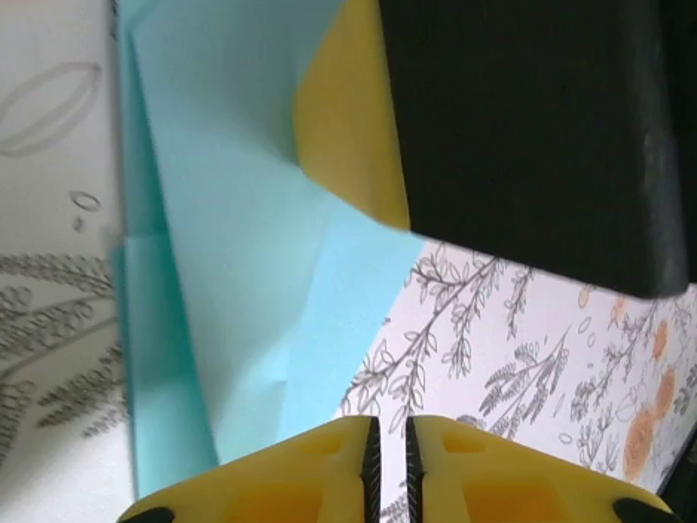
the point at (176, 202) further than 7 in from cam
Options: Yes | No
No
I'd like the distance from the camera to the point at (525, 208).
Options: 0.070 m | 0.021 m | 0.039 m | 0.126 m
0.070 m
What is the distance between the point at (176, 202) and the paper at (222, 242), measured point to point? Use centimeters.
1.3 cm
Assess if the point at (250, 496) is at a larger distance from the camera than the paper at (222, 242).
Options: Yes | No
No
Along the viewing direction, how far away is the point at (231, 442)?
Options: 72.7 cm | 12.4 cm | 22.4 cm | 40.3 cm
12.4 cm
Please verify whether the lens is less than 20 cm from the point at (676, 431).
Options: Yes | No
No
